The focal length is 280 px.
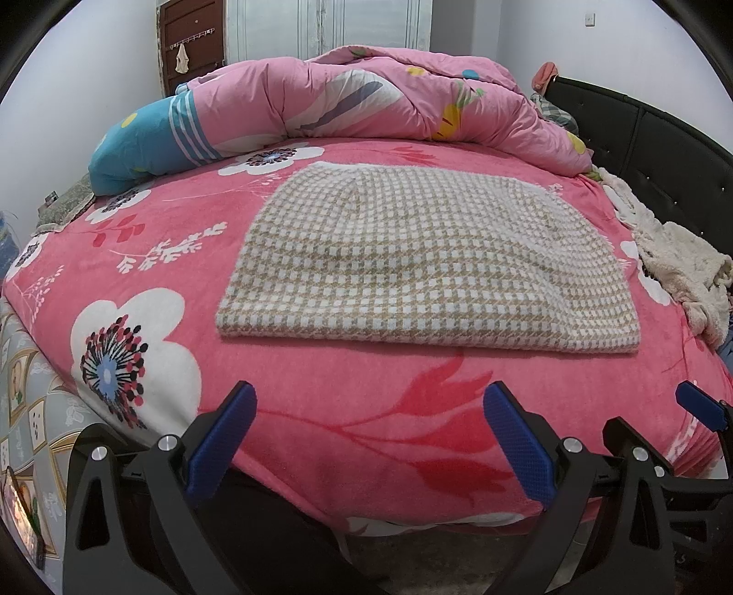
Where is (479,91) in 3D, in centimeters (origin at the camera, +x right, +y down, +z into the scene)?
(34.1, -65.4, 61.8)

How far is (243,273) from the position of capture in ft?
0.896

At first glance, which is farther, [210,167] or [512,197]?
[210,167]

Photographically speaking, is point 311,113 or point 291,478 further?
point 311,113

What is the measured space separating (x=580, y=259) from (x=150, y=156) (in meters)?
1.004

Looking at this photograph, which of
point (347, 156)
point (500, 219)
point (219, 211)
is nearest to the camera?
point (500, 219)

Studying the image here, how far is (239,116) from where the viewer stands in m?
0.568

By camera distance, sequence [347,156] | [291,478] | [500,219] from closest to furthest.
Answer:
[291,478] → [500,219] → [347,156]

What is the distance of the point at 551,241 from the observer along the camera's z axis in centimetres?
31.1

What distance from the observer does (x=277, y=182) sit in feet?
1.649

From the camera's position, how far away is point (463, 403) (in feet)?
0.718

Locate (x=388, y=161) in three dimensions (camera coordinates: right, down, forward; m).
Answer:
(0.049, -0.338, 0.588)

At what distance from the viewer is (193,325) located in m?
0.265

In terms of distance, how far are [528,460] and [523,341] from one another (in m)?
0.201

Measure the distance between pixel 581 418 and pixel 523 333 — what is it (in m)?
0.107

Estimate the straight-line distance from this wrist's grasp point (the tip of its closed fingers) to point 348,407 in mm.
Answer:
102

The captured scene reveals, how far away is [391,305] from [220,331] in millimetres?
169

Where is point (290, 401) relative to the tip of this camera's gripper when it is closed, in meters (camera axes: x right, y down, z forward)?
(-0.063, 0.043, 0.091)

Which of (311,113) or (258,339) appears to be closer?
(258,339)

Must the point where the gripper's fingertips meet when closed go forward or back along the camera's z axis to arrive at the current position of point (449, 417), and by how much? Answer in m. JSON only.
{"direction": "forward", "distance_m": 0.082}

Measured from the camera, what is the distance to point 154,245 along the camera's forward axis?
36.9 centimetres

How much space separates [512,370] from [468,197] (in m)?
0.222

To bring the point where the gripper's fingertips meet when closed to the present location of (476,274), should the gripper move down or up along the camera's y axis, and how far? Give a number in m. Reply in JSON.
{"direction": "up", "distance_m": 0.068}

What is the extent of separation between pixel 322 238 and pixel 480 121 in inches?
28.50

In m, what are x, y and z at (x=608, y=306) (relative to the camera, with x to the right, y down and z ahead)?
(0.305, -0.002, 0.261)

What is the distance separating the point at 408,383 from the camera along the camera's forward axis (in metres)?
0.232

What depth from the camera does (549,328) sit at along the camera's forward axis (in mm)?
238
